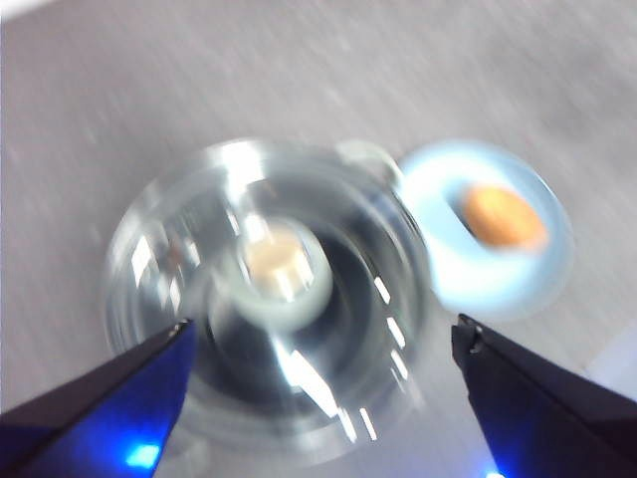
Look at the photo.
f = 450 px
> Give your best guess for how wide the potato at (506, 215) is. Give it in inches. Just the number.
2.5
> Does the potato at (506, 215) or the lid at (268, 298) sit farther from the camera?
potato
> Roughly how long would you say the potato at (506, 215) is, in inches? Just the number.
3.5
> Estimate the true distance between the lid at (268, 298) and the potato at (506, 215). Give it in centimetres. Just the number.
28.5
